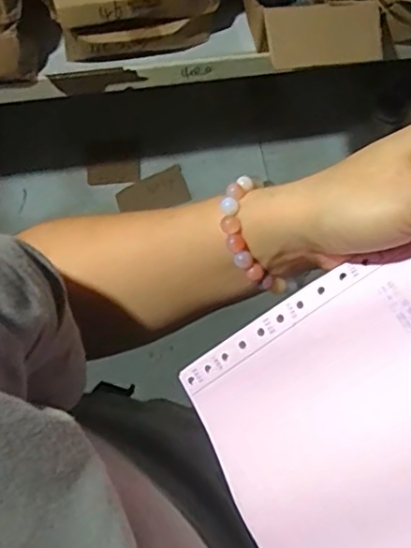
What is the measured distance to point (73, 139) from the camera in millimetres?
1567

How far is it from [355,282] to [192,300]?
4.18 inches

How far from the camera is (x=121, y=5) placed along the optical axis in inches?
34.17

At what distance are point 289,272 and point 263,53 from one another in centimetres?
75.1

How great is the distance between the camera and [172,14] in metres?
0.906

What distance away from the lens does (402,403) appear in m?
0.256

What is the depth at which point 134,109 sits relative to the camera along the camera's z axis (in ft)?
5.012

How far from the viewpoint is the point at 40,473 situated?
20.4 cm

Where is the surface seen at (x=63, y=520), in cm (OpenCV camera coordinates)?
(-4.3, 7.6, 20.5)

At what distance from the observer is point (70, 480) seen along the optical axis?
0.691ft

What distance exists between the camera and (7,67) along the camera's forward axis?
903mm

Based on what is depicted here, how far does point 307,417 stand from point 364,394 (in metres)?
0.030

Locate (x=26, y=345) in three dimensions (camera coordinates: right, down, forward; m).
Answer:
(-0.065, 0.024, 0.233)

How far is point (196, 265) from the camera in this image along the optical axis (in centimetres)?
32.3

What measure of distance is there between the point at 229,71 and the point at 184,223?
0.776m

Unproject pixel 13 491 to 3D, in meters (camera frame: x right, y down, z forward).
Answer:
(-0.057, 0.064, 0.198)
